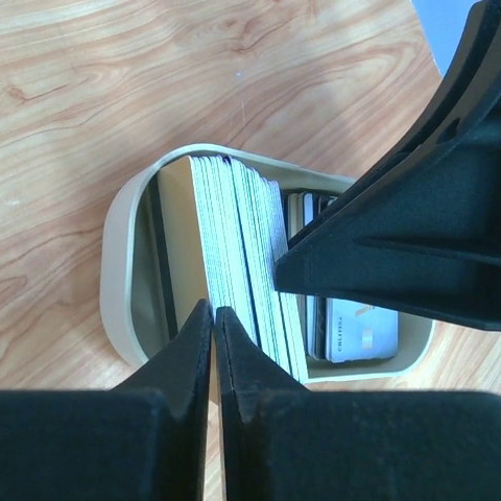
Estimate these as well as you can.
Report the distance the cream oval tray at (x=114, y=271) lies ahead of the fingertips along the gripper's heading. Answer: 0.027 m.
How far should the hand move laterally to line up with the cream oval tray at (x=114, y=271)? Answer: Left: 0.042 m.
